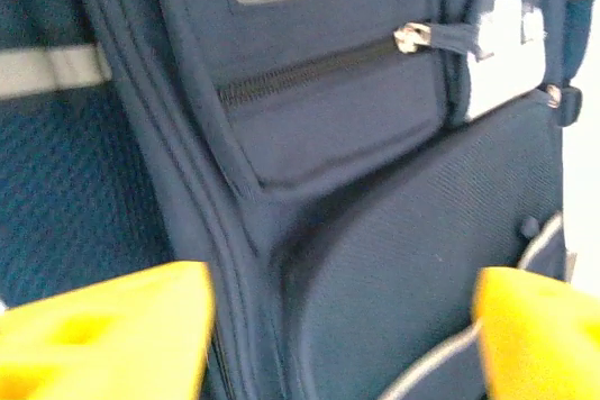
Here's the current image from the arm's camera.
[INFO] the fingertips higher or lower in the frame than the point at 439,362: Higher.
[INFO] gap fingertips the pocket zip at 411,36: 128 mm.
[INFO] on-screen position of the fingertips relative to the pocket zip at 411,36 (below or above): Below.
